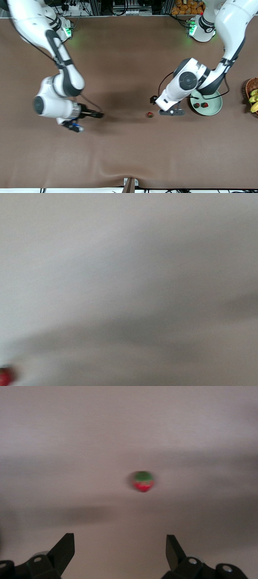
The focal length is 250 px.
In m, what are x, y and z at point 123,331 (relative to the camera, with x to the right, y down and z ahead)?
(-0.007, 0.049, 0.295)

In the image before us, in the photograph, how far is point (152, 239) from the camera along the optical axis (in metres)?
0.249

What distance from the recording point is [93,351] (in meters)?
0.319

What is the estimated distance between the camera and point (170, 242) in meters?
0.242

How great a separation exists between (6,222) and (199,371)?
0.919 feet

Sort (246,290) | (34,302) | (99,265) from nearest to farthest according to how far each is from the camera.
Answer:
(246,290) → (99,265) → (34,302)

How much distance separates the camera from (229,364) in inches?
10.00

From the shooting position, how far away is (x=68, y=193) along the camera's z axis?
269 millimetres

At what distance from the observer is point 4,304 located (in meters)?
0.349

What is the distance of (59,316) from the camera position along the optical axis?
1.050 feet

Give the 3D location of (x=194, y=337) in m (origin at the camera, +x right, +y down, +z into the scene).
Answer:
(0.070, 0.052, 0.262)

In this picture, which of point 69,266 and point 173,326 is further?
point 69,266

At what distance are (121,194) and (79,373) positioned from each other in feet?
0.761

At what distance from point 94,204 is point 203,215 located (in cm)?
10.9

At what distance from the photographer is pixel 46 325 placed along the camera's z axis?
33.2cm

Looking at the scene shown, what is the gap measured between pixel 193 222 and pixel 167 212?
25 mm

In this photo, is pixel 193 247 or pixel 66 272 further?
pixel 66 272

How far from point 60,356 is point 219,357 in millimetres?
207

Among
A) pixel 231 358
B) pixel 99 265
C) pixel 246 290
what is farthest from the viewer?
pixel 99 265

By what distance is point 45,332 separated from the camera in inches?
13.25

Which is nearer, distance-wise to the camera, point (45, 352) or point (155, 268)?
point (155, 268)

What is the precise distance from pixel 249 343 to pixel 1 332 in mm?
325

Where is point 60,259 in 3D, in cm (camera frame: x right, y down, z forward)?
(-7.7, -3.3, 29.7)
